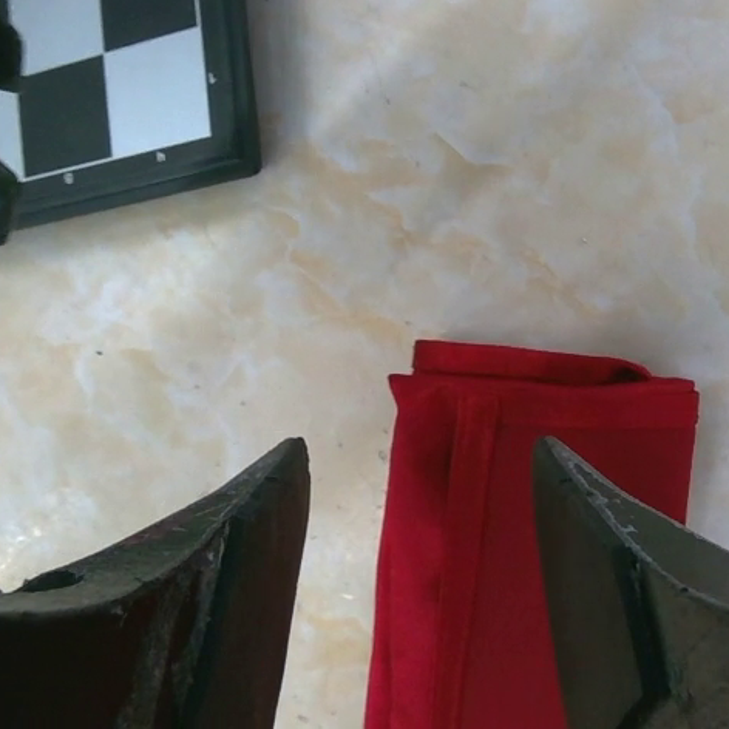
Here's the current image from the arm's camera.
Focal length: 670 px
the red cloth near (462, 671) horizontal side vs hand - Right
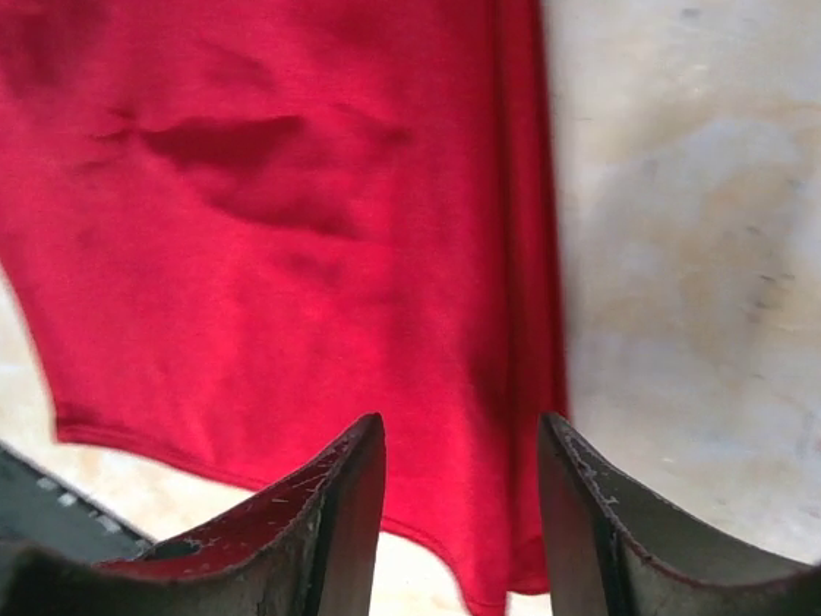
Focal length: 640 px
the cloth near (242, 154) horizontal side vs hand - Left
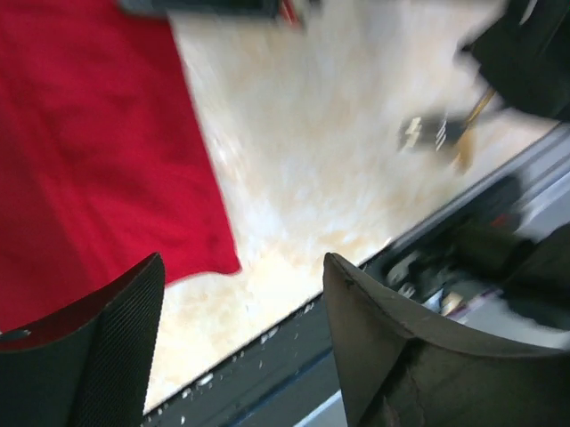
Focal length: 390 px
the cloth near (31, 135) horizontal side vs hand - Left
